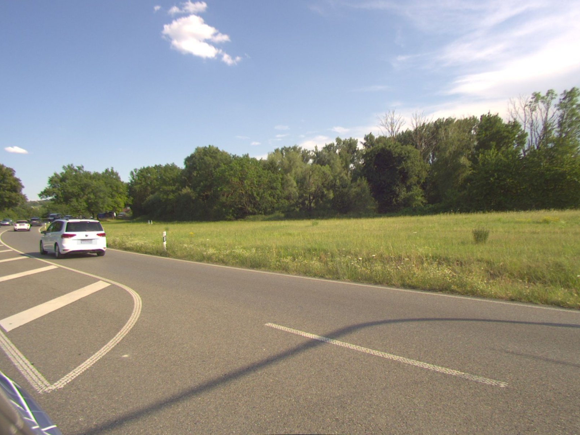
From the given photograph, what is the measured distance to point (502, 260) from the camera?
8566mm

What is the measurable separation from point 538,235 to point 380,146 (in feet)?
158

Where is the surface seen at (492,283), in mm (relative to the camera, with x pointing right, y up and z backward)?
(4239, -1337, -7388)

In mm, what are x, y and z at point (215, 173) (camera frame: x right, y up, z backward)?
(-15514, 8905, -76070)

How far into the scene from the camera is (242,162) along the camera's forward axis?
76198mm

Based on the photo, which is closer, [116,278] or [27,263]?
[116,278]

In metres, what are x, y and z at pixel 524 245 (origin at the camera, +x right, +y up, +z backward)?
(6.81, -0.78, -10.21)

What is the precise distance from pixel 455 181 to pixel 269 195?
38969mm

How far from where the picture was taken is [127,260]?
15099mm

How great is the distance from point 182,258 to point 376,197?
48.7 metres

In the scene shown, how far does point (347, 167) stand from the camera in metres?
69.4

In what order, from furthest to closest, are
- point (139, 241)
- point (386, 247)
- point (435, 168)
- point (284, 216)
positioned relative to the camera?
point (284, 216), point (435, 168), point (139, 241), point (386, 247)

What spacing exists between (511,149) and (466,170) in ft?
37.3

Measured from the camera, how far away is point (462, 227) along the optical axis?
620 inches

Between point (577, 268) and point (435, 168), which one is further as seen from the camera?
point (435, 168)

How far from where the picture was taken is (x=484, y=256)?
8914 mm

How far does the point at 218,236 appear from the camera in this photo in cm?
2172

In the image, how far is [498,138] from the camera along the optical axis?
44.8 m

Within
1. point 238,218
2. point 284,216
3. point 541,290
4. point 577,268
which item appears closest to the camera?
point 541,290

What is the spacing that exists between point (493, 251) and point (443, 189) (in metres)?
45.5

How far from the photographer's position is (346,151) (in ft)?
231

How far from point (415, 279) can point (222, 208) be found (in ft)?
237

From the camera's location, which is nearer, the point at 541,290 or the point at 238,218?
the point at 541,290
